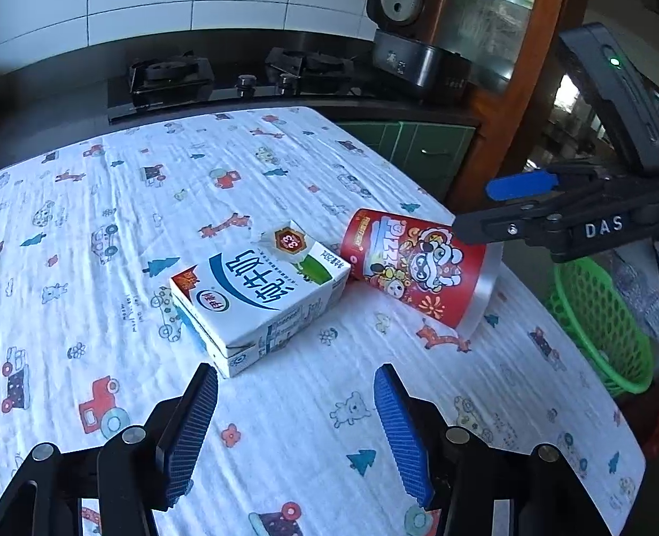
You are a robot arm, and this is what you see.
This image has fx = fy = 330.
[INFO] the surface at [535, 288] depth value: 168.6 cm
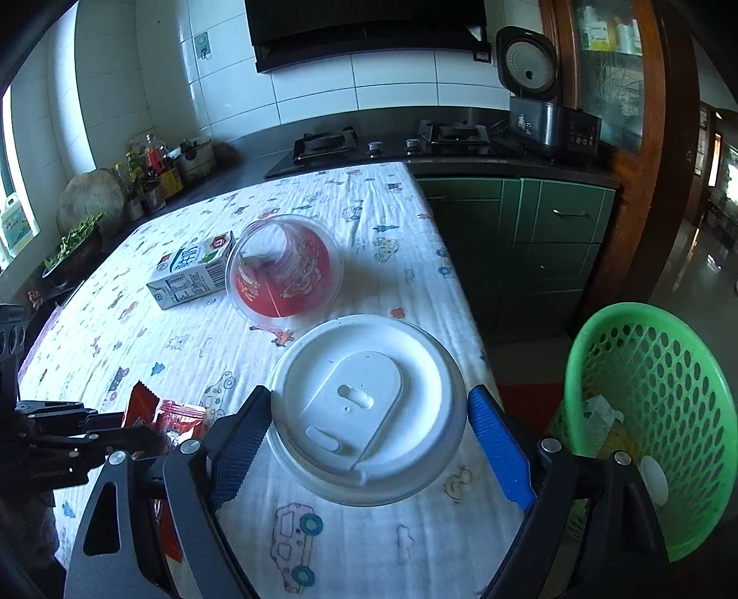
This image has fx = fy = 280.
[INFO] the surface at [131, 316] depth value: 27.5 cm
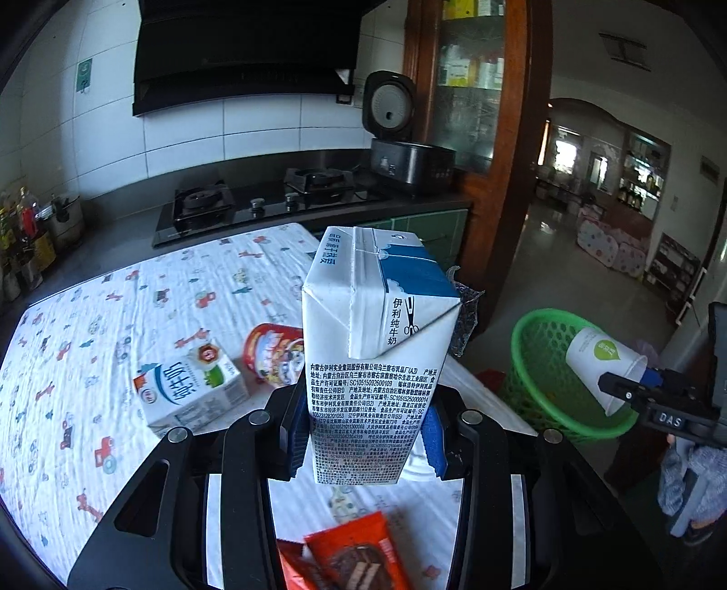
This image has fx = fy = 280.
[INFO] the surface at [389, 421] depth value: 8.9 cm
